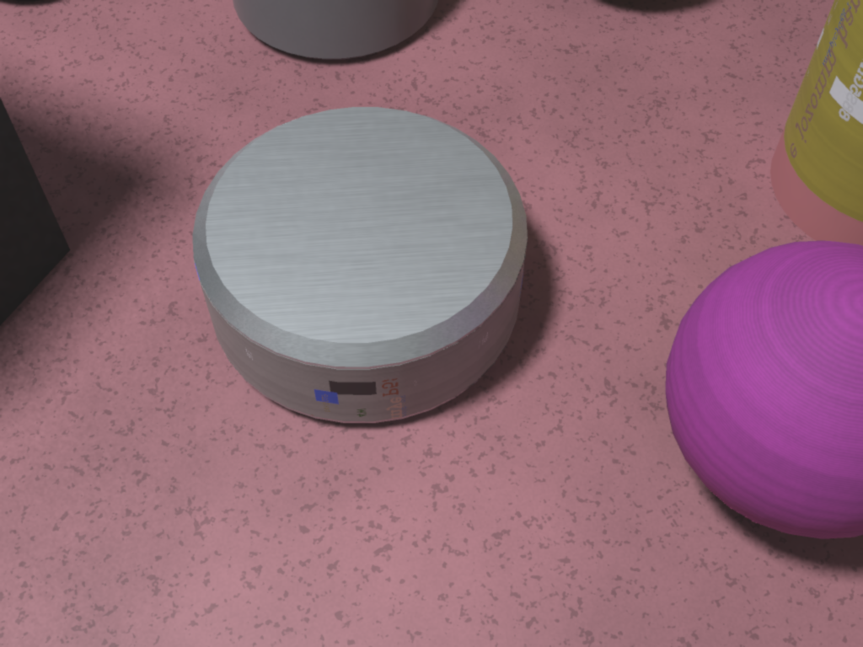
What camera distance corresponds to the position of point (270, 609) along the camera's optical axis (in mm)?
240

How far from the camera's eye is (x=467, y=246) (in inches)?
10.07

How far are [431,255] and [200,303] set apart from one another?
7.4cm

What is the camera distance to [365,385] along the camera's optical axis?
0.248 metres

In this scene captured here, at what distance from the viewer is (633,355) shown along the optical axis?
0.918 ft

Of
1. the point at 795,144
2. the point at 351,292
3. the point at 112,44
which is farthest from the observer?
the point at 112,44

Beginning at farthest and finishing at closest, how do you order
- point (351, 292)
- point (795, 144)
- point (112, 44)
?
point (112, 44)
point (795, 144)
point (351, 292)

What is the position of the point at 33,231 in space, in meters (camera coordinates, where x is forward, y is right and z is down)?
(0.279, -0.107, -0.025)

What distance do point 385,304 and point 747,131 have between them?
148 millimetres

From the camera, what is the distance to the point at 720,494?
0.230 metres

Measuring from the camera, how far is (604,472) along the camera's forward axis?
0.853 feet

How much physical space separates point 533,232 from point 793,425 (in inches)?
4.55

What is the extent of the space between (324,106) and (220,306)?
4.20 inches

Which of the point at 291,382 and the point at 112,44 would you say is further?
the point at 112,44

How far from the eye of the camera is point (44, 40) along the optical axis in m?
0.350

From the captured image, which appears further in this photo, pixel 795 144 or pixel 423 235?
pixel 795 144

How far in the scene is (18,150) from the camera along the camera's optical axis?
0.856 feet

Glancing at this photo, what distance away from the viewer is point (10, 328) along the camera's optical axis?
0.931ft

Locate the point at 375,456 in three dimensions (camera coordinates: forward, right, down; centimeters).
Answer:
(26.2, -1.4, 3.4)

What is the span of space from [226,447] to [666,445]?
11.2 centimetres

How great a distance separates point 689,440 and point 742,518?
39mm

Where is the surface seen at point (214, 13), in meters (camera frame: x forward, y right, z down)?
(0.357, -0.075, -0.107)
